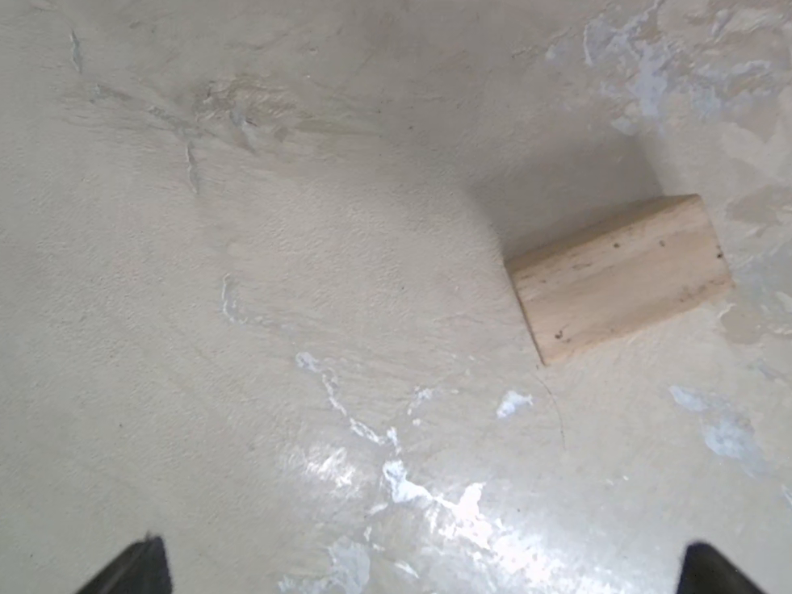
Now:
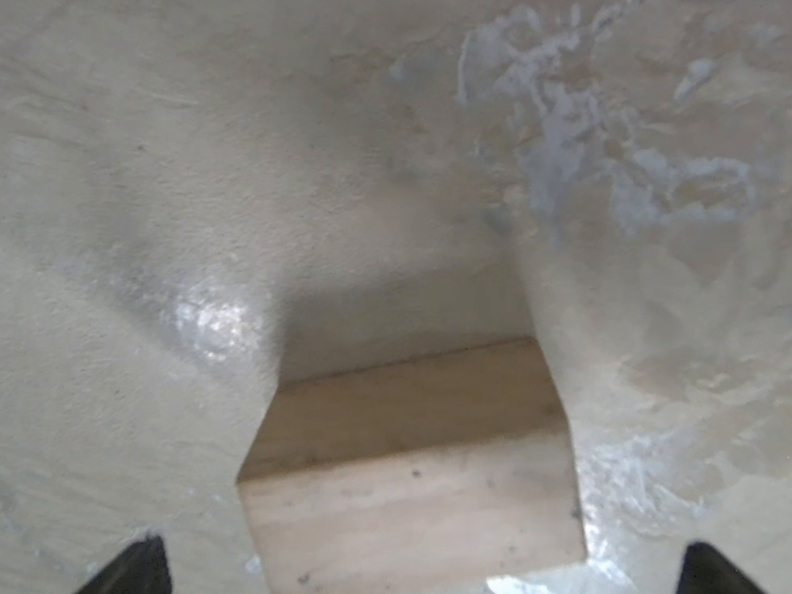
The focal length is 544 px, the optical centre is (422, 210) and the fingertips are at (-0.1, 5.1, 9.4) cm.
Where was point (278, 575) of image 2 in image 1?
[542, 335]
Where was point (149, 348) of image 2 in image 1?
[421, 252]
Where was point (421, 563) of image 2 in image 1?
[631, 309]
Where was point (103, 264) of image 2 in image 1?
[392, 202]
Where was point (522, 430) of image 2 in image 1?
[673, 205]
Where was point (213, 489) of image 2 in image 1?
[468, 351]
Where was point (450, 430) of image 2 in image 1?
[630, 218]
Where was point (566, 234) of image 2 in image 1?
[669, 126]
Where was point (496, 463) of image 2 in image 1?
[663, 229]
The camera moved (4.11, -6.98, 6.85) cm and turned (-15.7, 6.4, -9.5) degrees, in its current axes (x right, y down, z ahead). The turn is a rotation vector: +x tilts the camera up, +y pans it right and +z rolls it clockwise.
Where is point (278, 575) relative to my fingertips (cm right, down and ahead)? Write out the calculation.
Same point in image 1: (542, 335)
Lens distortion: small
Without the rotation = (542, 335) rotated by (15.7, -6.4, 9.5) degrees = (468, 196)
Shift in y = 196 - 575 = -379 px
Pixels from centre = 196 - 210 = -14 px
Depth = (focal length * move down - pixels from centre * move ahead) / shift = (544 * (-6.98) - (-14) * 6.85) / (-379) = (-3797.12 - (-95.9)) / (-379) = -3701.22 / (-379) = 9.8 cm
Right of the camera: about -2.6 cm
Down from the camera: about 6.1 cm
From the fingertips = (right, down, depth) - fingertips = (-2.6, 6.1, 9.8) - (-0.1, 5.1, 9.4) = (-2.5, 1.0, 0.4) cm
Between the fingers? maybe
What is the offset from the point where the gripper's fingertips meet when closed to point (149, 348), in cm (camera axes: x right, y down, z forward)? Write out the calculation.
Same point in image 1: (421, 252)
Lens distortion: small
Without the rotation = (421, 252) rotated by (15.7, -6.4, 9.5) degrees = (365, 96)
Shift in y = 96 - 348 = -252 px
Pixels from centre = 96 - 210 = -114 px
Depth = (focal length * move down - pixels from centre * move ahead) / shift = (544 * (-6.98) - (-114) * 6.85) / (-252) = (-3797.12 - (-780.9)) / (-252) = -3016.22 / (-252) = 12.0 cm
Right of the camera: about -6.0 cm
Down from the camera: about 2.8 cm
From the fingertips = (right, down, depth) - fingertips = (-6.0, 2.8, 12.0) - (-0.1, 5.1, 9.4) = (-5.9, -2.3, 2.6) cm
Between the fingers? no
